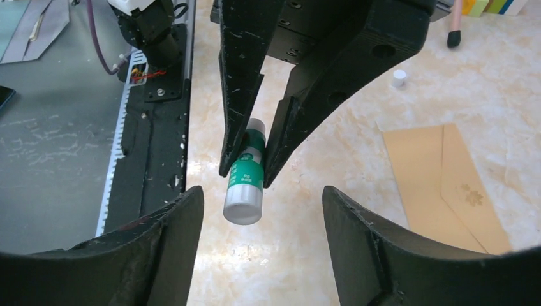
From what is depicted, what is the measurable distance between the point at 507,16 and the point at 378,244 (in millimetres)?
642

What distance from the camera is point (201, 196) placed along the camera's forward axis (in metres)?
0.146

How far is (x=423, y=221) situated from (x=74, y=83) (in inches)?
26.29

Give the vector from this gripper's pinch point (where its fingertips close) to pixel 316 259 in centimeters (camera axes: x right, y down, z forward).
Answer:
(6.4, 11.5, 20.7)

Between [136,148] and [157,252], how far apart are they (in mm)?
419

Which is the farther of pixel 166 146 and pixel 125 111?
pixel 125 111

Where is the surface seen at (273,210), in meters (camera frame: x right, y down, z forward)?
(0.004, 0.078, 0.392)

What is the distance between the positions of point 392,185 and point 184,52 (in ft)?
1.479

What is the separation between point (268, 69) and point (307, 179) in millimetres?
228

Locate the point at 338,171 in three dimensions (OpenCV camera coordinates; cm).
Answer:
(9.9, 2.4, 40.6)

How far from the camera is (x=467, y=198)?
0.365 metres

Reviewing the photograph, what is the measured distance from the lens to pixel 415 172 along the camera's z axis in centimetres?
39.0

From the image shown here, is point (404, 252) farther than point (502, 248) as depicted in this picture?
No

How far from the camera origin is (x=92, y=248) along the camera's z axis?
70mm

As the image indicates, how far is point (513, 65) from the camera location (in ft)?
1.473

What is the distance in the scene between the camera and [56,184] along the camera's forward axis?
1.474ft

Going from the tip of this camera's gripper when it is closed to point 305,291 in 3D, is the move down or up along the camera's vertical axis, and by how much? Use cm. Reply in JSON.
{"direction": "down", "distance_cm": 14.9}

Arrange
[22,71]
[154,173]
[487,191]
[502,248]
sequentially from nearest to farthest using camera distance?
[502,248], [487,191], [154,173], [22,71]

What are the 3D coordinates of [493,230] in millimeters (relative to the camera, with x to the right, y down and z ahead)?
(282, 96, 345)

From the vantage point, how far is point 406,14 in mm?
84

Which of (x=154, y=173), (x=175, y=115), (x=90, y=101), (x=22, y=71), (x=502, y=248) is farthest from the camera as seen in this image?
(x=22, y=71)

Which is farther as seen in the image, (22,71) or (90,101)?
(22,71)

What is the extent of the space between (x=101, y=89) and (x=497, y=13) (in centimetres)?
75.9

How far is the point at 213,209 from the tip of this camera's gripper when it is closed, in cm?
27.4

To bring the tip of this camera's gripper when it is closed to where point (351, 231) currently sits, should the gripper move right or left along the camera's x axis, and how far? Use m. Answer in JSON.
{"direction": "right", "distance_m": 0.034}

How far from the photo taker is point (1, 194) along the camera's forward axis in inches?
17.87

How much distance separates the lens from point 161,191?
42.5 centimetres
